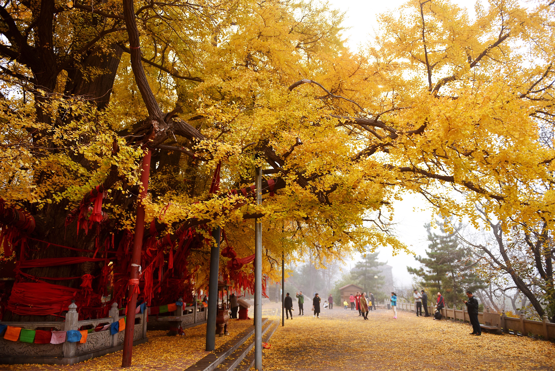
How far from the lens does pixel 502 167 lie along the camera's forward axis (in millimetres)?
5984

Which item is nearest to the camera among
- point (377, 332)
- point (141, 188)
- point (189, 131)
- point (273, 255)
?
point (141, 188)

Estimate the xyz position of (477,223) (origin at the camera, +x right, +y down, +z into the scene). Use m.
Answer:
(4.04, 0.76, 6.20)

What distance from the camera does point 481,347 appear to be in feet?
27.9

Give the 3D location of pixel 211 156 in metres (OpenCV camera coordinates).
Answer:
(-1.60, -0.70, 7.44)

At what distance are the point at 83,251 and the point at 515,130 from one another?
9.94 metres

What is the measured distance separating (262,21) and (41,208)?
794 centimetres

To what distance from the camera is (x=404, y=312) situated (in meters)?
22.7

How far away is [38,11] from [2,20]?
0.89m

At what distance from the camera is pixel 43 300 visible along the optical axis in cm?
705

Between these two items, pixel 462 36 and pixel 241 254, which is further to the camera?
pixel 241 254

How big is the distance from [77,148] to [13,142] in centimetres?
156

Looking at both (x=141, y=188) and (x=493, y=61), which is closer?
(x=141, y=188)

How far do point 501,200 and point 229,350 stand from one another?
7.07 metres

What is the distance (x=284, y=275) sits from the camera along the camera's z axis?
14.0 metres

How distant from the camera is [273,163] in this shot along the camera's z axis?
27.2 feet

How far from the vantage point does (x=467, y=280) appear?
21.5m

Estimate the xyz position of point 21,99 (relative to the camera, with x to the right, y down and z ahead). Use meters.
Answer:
(-5.45, -1.82, 6.53)

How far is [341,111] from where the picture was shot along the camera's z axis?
10688 mm

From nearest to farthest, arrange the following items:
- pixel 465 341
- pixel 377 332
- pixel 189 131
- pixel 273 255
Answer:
pixel 189 131, pixel 465 341, pixel 377 332, pixel 273 255

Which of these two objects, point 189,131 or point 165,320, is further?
point 165,320

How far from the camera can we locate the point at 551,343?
866cm

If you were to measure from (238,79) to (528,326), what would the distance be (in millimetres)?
12145
